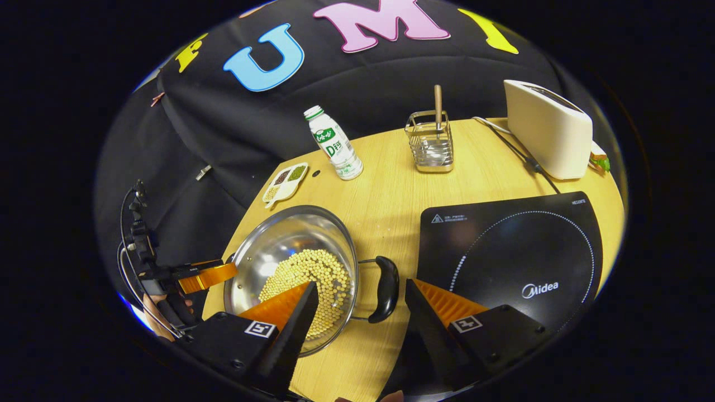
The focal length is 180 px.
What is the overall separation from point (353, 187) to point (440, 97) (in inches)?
11.80

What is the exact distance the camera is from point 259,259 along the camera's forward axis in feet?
0.981

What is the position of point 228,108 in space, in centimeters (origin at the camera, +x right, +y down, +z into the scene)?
(-53.2, -45.0, 47.4)

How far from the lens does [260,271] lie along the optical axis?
0.290 m

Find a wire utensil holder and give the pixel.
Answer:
[430, 142]

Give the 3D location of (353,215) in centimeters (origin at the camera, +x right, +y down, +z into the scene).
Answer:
(-1.2, 2.2, 34.4)

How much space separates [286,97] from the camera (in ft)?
1.623

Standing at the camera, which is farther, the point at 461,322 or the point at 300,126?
the point at 300,126

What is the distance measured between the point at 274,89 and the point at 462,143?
63.9 cm

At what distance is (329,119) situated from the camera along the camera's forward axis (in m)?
0.319

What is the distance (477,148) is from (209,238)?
129.0 cm

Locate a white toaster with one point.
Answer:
(544,132)

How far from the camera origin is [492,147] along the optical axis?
303 millimetres

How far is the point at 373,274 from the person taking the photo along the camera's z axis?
23.8cm

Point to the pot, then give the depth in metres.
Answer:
(279, 234), 0.309 metres

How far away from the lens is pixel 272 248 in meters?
0.308

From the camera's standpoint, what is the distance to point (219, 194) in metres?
0.647

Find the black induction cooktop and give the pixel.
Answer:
(514,251)

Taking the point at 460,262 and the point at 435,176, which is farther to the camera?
the point at 435,176

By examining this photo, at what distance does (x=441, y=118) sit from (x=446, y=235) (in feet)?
0.860
